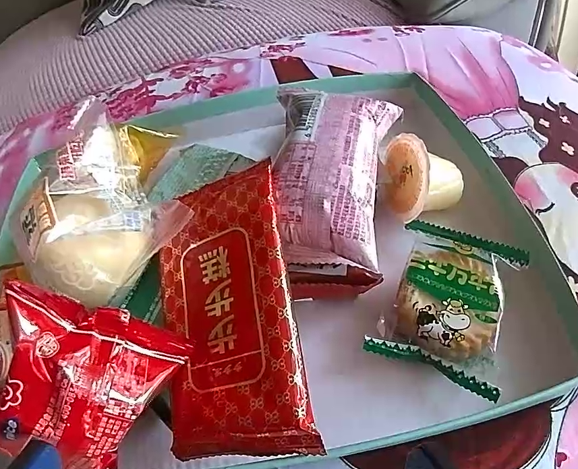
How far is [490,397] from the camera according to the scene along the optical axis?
152 mm

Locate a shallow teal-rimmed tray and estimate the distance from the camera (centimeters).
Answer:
(380,397), 16.4 centimeters

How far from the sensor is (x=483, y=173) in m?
0.23

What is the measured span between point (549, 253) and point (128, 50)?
45.8 cm

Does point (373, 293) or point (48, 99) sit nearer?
point (373, 293)

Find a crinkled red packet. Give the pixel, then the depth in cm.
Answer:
(81, 379), 11.2 cm

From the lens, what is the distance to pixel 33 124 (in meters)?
0.35

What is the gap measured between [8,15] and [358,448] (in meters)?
1.06

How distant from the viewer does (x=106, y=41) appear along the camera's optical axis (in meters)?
0.45

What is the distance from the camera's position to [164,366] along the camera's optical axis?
0.13 metres

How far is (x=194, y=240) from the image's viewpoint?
6.65 inches

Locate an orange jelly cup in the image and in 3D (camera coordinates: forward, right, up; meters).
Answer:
(408, 164), at (0.208, 0.062, 0.038)

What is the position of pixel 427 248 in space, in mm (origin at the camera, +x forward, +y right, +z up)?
(188, 65, -5)

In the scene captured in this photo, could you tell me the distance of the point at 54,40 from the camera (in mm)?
496

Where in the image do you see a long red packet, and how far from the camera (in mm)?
(237,313), 145 mm

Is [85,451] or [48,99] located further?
[48,99]

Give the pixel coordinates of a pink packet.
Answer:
(330, 184)

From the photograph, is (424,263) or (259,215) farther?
(424,263)

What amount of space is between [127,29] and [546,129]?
468mm

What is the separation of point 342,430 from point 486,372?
70 millimetres

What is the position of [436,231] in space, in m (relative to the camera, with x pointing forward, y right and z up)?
(0.205, 0.075, 0.004)

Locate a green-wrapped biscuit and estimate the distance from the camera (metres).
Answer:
(446,306), 0.168 metres

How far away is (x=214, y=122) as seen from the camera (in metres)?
0.29
